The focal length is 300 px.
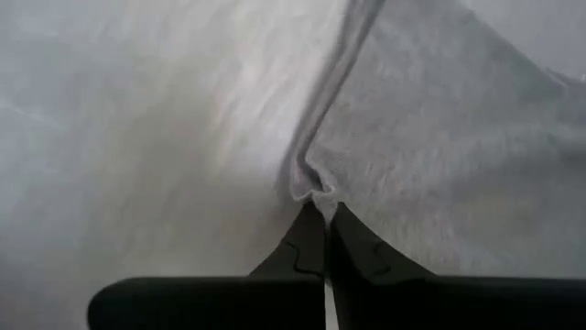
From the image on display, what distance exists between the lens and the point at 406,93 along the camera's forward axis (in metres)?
0.13

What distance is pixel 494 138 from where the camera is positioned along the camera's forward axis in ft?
0.44

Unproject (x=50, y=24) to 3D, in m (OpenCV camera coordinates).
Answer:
(-0.078, -0.046, 0.094)

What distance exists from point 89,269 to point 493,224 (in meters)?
0.17

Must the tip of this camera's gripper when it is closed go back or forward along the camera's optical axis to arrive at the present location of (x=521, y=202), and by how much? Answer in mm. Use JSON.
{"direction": "forward", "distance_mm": 29}

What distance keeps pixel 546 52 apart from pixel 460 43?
1.96 inches

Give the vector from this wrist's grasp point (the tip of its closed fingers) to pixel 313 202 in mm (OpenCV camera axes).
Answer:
(-3, -5, 1)

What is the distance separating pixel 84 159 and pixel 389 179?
11.3 centimetres

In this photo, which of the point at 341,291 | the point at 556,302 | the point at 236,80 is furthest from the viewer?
the point at 236,80

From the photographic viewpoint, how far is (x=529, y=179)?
138 millimetres

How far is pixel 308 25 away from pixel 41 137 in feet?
0.33

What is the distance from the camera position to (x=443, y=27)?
0.417 ft

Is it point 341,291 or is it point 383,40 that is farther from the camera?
point 383,40

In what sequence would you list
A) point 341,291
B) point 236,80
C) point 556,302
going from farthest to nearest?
point 236,80 → point 341,291 → point 556,302

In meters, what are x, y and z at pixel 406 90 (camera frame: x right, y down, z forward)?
(0.049, -0.033, 0.127)

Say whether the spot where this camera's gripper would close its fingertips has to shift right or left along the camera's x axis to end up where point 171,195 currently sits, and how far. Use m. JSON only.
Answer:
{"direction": "left", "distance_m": 0.053}

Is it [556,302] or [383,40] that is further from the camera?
[383,40]

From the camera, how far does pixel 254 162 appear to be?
11.0 cm

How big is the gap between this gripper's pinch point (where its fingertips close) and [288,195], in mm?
15

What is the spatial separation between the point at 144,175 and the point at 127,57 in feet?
0.13

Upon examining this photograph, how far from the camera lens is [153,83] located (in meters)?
0.10

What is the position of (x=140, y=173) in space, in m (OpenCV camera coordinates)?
(-0.052, 0.003, 0.101)

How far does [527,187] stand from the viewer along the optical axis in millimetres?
138

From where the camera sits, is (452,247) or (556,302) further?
(452,247)

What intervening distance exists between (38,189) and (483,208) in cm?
17.5

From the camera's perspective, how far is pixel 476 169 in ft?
0.43

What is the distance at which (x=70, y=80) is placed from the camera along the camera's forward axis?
9.6cm
